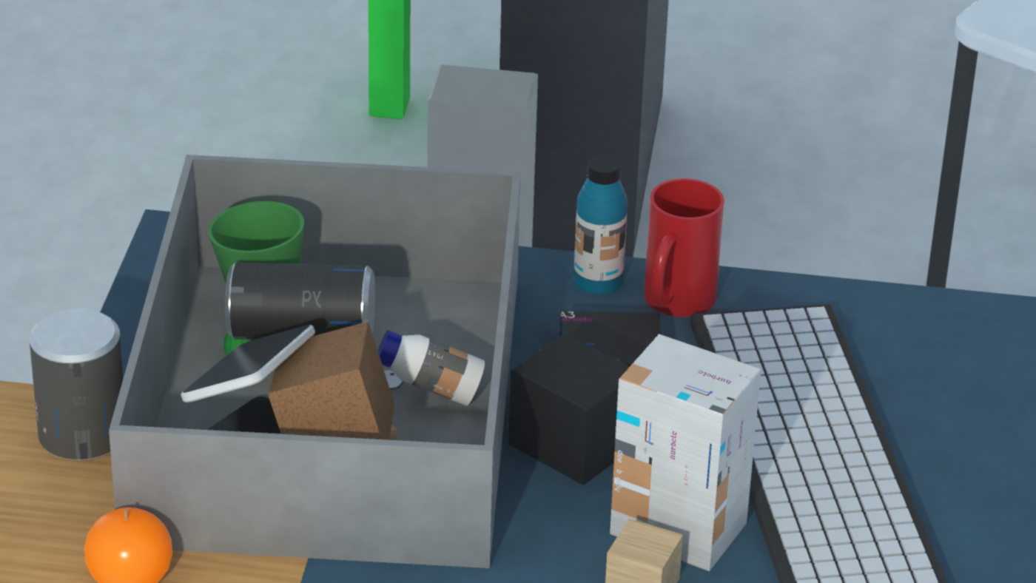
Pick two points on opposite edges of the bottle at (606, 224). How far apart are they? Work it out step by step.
Physical span ≈ 4.5 cm
Edges: (576, 223), (625, 225)
Span in the image = √((625 - 576)² + (225 - 223)²) = 49 px
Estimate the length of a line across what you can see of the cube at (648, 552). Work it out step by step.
Physical span ≈ 5.8 cm
Edges: (609, 550), (681, 554)
Span in the image = √((681 - 609)² + (554 - 550)²) = 72 px
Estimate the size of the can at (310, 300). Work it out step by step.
Physical span ≈ 12.7 cm
Edges: (225, 300), (374, 300)
Span in the image = 374 - 225 = 149 px
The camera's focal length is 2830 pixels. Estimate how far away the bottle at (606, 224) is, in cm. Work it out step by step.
Depth = focal length × physical span / span in the image = 2830 × 4.5 / 49 = 259.9 cm
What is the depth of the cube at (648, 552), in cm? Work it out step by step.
Depth = focal length × physical span / span in the image = 2830 × 5.8 / 72 = 228.0 cm
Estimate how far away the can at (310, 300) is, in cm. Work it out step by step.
Depth = focal length × physical span / span in the image = 2830 × 12.7 / 149 = 241.2 cm
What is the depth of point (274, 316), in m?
2.399
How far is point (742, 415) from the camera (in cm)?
222.5
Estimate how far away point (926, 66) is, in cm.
461.7
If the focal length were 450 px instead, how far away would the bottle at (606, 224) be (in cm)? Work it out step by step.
Depth = focal length × physical span / span in the image = 450 × 4.5 / 49 = 41.3 cm
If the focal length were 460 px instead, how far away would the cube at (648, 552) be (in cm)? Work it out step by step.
Depth = focal length × physical span / span in the image = 460 × 5.8 / 72 = 37.1 cm
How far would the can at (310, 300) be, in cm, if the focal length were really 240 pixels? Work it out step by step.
Depth = focal length × physical span / span in the image = 240 × 12.7 / 149 = 20.5 cm
